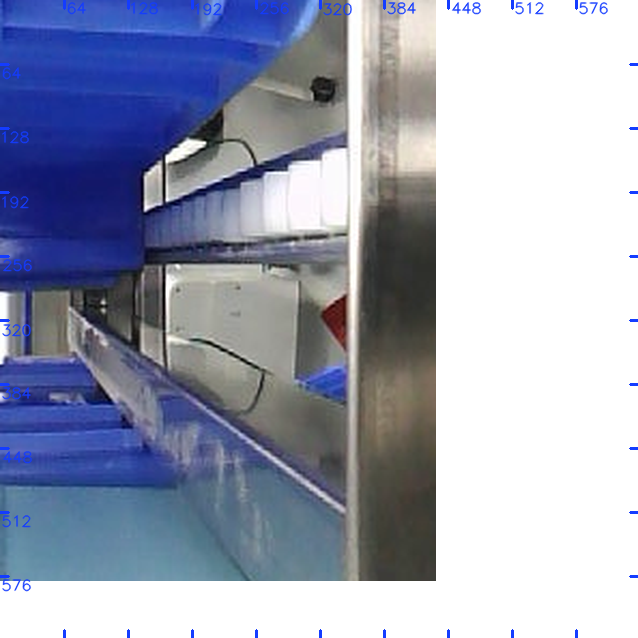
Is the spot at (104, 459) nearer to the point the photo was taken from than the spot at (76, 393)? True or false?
true
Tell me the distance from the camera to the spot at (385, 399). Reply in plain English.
8.2 inches or so.
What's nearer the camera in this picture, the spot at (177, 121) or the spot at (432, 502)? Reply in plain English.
The spot at (432, 502) is the nearer one.
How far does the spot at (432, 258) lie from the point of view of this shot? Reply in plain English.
Roughly 8.2 inches.
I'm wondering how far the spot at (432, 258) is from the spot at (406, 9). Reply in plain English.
2.0 inches or so.
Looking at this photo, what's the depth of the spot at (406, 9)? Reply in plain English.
About 8.1 inches from the camera.
